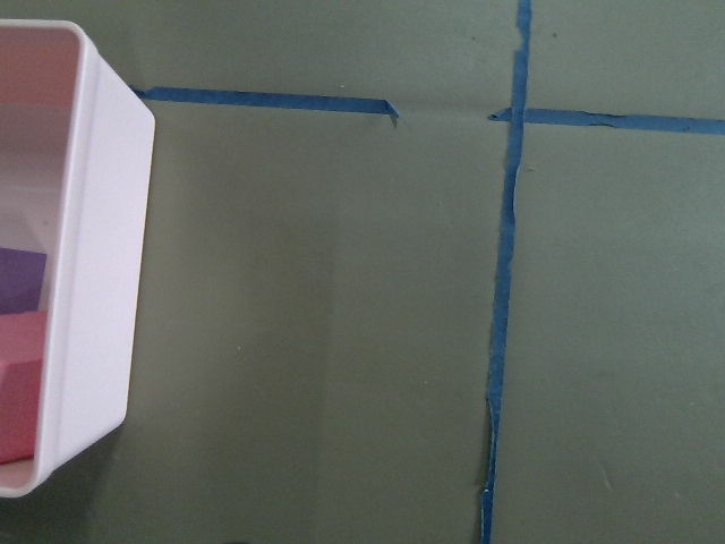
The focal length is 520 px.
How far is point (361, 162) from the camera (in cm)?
36.5
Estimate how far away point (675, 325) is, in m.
0.348
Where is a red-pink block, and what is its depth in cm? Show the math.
Position in the image: (20, 329)
Edge pixels: (23, 313), (23, 457)
Size in the image = 457 - 313 = 144 px
True size ≈ 8.4 cm
Distance from the camera = focal length * true size / size in the image = 520 * 8.4 / 144 = 30.3 cm
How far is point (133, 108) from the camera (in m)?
0.332
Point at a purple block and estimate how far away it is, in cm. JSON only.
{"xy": [20, 266], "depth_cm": 34.3}
